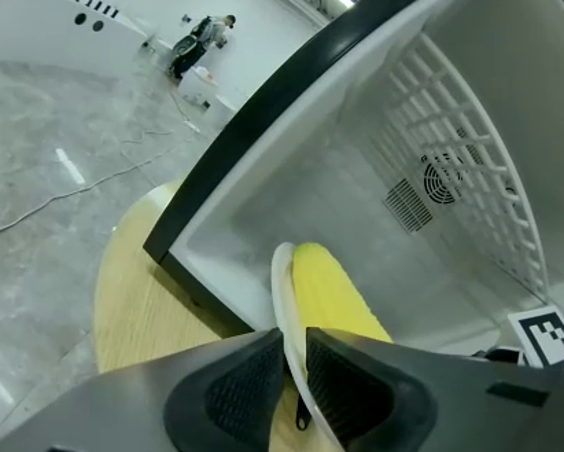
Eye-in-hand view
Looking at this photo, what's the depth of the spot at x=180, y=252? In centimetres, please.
Approx. 15.5 cm.
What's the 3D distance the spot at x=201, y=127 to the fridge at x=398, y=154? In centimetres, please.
Approx. 294.0 cm.
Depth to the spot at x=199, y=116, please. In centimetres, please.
Approx. 287.0 cm.
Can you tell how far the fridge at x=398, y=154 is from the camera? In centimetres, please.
Approx. 28.7 cm.
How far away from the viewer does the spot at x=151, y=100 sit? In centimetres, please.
Approx. 197.4 cm.
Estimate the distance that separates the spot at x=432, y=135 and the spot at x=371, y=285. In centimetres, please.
Approx. 26.9 cm.
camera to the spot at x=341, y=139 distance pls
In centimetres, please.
Approx. 29.6 cm.
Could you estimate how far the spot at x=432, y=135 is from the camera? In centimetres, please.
Approx. 20.7 cm.
